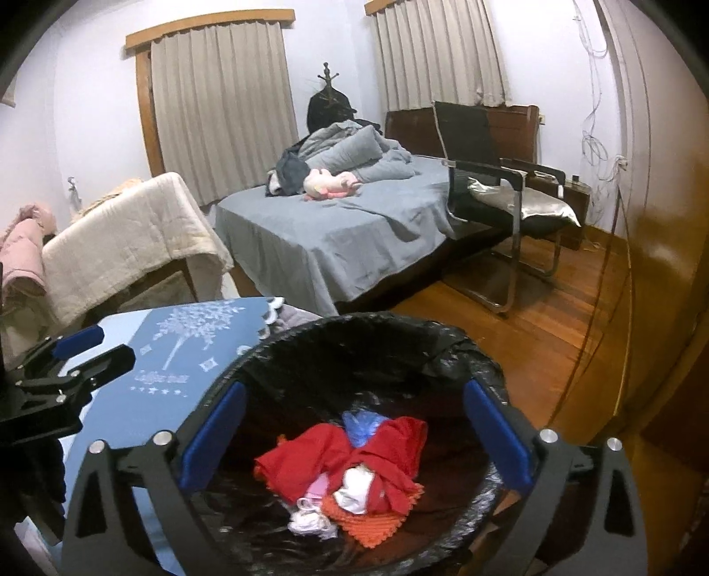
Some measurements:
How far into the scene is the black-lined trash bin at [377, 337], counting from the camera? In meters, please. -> about 0.365 meters
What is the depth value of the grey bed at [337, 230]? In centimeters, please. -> about 92.6 centimeters
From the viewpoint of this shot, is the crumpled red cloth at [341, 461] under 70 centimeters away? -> yep
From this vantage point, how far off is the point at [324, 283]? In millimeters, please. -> about 890 millimeters
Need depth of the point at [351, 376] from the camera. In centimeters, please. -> about 40.0 centimeters
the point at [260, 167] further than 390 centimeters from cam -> nope
